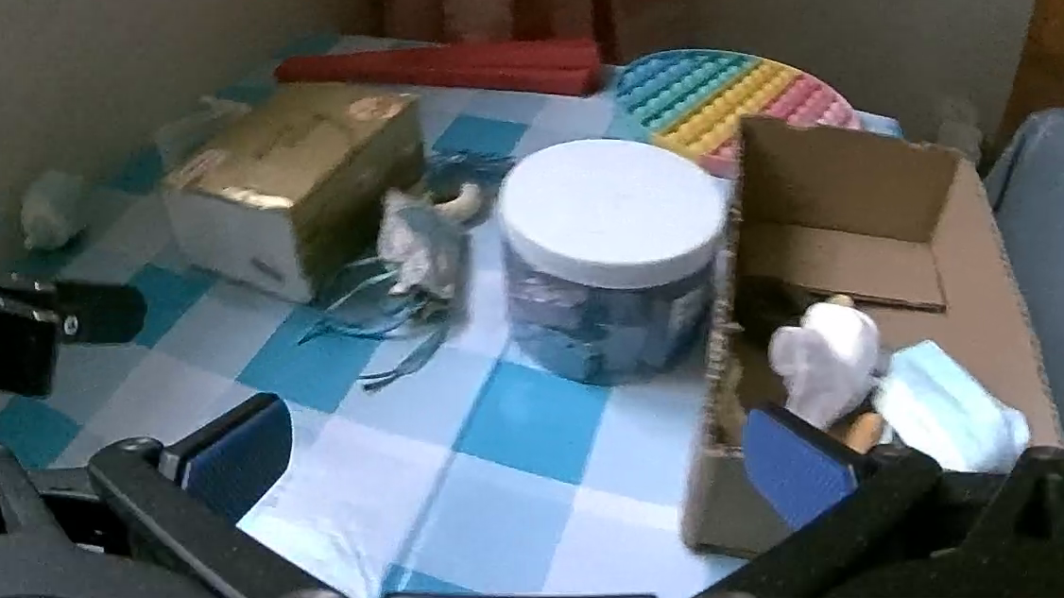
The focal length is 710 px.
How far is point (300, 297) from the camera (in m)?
0.338
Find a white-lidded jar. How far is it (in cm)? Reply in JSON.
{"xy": [609, 227], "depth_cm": 28.1}
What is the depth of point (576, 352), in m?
0.297
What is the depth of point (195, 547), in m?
0.069
